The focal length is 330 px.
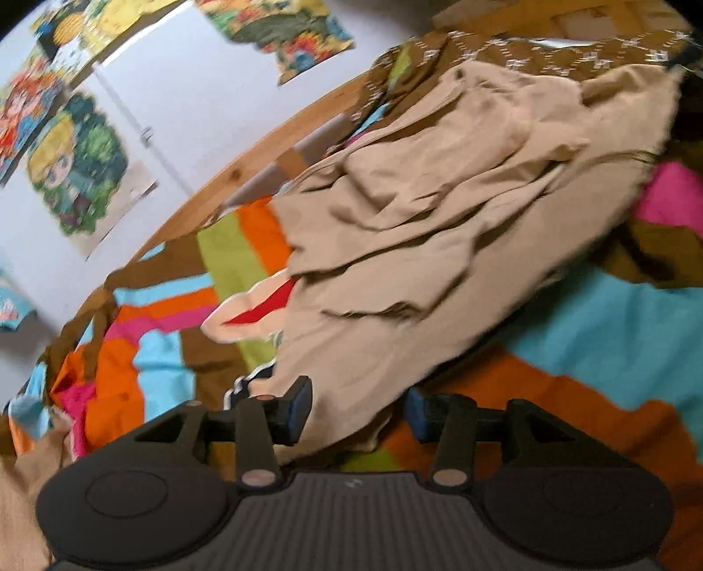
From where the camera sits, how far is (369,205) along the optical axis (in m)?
0.407

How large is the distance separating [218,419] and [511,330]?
16.7cm

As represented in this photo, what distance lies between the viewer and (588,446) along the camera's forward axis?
0.197ft

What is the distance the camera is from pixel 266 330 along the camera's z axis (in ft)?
1.146

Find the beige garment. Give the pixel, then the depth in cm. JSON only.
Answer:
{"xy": [431, 229], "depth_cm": 32.1}

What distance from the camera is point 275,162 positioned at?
2.020 feet

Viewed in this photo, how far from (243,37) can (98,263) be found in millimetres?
628

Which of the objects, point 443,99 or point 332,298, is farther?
point 443,99

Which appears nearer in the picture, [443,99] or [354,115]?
[443,99]

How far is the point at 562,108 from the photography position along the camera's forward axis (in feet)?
0.997

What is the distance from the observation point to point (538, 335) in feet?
0.548

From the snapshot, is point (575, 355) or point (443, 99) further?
point (443, 99)

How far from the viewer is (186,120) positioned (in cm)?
56.6

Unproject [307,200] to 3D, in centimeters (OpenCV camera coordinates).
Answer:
(-7.5, -16.4, 49.0)

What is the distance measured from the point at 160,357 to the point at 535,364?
0.349m

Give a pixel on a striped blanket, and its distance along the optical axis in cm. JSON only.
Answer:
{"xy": [615, 325], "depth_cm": 13.4}

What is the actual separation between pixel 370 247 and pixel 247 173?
397mm

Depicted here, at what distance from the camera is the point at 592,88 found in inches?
10.49

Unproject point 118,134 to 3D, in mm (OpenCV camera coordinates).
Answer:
(-530, -381, 509)
